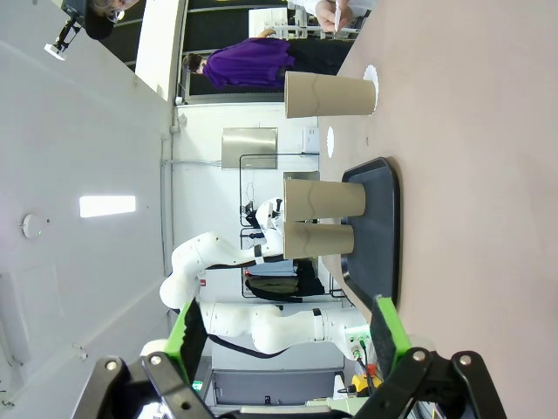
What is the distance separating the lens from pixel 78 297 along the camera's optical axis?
6.940ft

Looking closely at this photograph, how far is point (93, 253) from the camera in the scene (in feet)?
7.868

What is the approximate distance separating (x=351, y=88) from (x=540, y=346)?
18.66 inches

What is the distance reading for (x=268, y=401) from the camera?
14.715ft

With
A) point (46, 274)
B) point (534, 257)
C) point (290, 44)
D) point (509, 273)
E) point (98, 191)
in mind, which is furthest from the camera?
point (98, 191)

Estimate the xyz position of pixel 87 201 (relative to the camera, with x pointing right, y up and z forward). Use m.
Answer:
(-1.664, 0.147, 2.317)

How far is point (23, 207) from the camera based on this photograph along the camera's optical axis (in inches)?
59.53

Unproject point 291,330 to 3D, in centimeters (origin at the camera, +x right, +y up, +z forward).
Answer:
(2.1, -34.5, 93.9)

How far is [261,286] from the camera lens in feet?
12.956

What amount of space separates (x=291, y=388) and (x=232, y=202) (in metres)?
3.006

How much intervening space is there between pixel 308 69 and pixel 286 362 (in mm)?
3930

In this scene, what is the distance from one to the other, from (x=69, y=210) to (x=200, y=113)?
102.86 inches

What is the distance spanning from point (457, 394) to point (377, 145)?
489mm

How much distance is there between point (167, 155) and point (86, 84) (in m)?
2.000

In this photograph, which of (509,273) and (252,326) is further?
(252,326)

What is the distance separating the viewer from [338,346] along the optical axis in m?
0.984

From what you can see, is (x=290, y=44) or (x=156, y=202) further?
(x=156, y=202)

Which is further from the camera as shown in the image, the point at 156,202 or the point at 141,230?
the point at 156,202

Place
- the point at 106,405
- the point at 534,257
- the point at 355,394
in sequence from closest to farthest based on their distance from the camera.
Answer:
the point at 106,405 → the point at 534,257 → the point at 355,394

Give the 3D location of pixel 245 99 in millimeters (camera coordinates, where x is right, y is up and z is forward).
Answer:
(-551, 1676, 4211)

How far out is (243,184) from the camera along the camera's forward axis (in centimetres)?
426.6

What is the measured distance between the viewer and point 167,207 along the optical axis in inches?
163.36

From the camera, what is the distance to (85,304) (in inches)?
86.58
